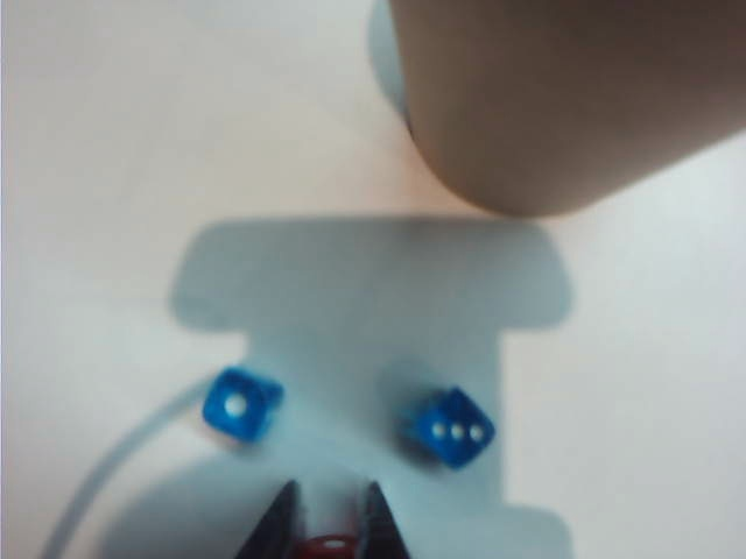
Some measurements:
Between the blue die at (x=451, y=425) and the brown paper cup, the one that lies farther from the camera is the blue die.
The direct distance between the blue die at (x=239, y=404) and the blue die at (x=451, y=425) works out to 4.0 cm.
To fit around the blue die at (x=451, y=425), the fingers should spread 1.3 cm.
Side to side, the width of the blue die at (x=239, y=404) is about 1.2 cm.
